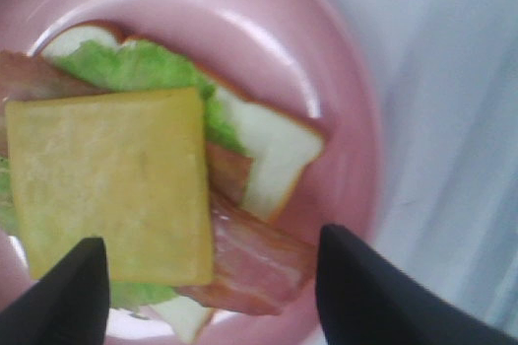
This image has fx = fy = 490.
Which way, left or right, should the robot turn its wrist to bring the cheese located at (x=107, y=166) to the middle of the picture? Format: JSON
Answer:
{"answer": "left"}
Turned upside down by a half turn, would the image show the cheese located at (x=107, y=166) in its left half? Format: JSON
Answer:
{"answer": "no"}
